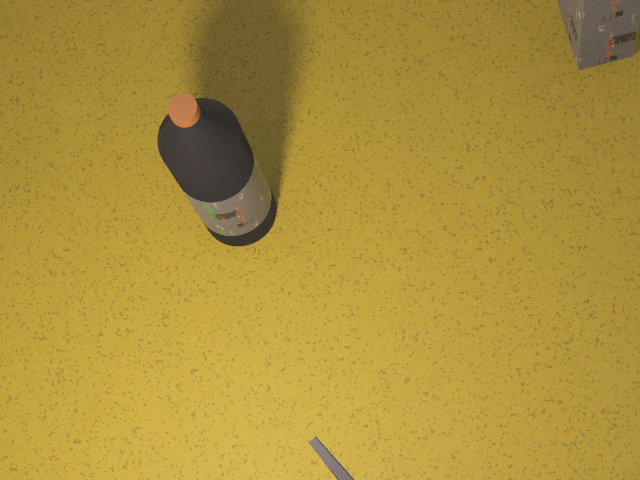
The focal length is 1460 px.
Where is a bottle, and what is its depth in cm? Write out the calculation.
Pixel: (216, 169)
Edge pixels: (182, 190), (249, 147)
Span in the image = √((249 - 182)² + (190 - 147)²) = 80 px
Physical span ≈ 8.6 cm
Distance = focal length · physical span / span in the image = 1460 · 8.6 / 80 = 156.9 cm
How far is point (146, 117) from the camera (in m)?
1.783
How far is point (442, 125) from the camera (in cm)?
172.9
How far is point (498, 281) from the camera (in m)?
1.661
